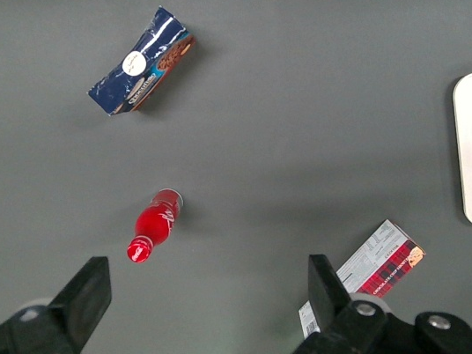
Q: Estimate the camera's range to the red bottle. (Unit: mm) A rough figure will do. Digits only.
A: 445
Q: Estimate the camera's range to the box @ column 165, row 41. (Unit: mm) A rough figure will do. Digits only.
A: 413
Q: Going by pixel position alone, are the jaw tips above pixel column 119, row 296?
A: yes
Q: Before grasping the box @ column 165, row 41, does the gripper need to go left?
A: yes
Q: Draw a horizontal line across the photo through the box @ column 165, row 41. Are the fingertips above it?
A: no
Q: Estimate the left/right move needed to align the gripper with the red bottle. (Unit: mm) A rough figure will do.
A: left 88
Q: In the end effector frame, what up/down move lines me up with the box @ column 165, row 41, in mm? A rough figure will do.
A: up 136
